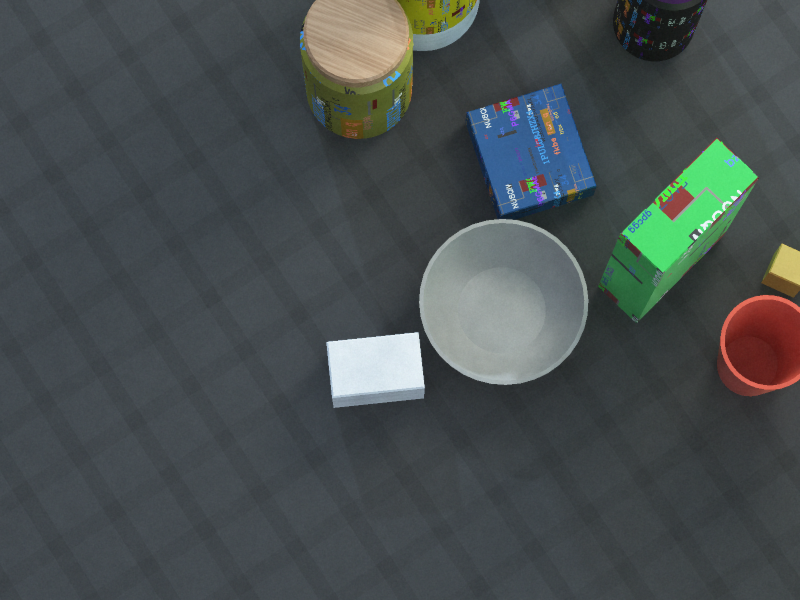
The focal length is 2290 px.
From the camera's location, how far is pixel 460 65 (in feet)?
5.71

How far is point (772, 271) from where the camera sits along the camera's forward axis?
167.2 centimetres

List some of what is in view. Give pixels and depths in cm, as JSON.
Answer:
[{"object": "cup", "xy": [760, 346], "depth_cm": 169.5}, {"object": "jar", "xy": [357, 65], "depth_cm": 159.5}]

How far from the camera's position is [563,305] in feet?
5.54

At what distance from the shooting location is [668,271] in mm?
1554

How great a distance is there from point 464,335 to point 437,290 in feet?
0.13

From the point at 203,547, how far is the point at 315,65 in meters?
0.36

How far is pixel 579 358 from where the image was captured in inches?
66.80

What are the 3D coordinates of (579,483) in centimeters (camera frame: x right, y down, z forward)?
(13.2, 13.4, 167.8)

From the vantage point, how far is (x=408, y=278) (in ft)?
5.61

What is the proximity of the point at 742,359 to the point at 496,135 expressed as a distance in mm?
246

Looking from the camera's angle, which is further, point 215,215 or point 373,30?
point 215,215

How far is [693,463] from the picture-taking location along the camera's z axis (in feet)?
5.51

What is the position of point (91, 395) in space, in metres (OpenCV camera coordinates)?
(-0.228, 0.070, 1.690)

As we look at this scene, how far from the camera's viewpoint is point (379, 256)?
5.617ft

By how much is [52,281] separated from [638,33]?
47.2cm
